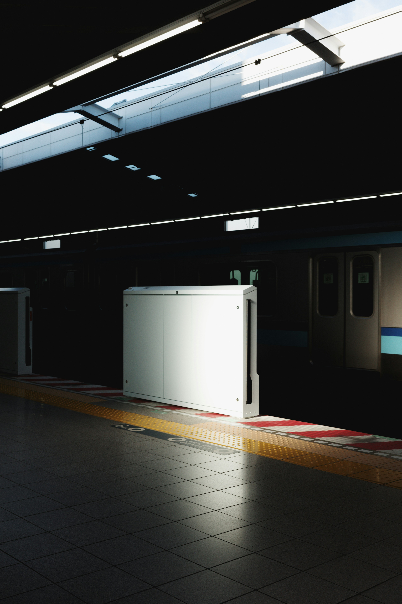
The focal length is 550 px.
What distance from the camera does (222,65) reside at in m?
9.13

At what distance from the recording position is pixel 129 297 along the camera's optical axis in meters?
8.15

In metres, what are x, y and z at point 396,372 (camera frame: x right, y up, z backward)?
(2.90, -1.04, -8.10)

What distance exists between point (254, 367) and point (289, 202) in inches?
162

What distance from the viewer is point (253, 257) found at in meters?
9.91

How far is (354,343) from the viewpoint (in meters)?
8.78

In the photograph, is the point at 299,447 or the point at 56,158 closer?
the point at 299,447

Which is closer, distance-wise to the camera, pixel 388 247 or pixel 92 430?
pixel 92 430

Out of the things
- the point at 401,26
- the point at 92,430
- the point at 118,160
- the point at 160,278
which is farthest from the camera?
the point at 118,160

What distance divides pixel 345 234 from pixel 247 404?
346 centimetres

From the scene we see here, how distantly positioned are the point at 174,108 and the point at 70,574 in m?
9.77

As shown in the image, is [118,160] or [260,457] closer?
[260,457]

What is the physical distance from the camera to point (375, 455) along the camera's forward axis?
17.2 feet

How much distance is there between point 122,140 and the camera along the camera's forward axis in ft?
40.3

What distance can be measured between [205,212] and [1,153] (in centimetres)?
727

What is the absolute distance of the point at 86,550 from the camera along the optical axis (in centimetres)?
322

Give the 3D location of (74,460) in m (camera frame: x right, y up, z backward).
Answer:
(-1.17, -1.46, -5.03)

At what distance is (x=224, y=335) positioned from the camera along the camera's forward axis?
686cm

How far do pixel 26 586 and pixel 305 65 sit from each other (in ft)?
26.8

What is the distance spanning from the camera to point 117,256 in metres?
13.2

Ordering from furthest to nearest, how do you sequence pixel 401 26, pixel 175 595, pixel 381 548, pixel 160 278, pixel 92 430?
pixel 160 278 → pixel 401 26 → pixel 92 430 → pixel 381 548 → pixel 175 595

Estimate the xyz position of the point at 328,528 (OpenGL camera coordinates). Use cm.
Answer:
(84, -149, -358)

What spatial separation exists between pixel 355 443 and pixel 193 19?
4288 millimetres
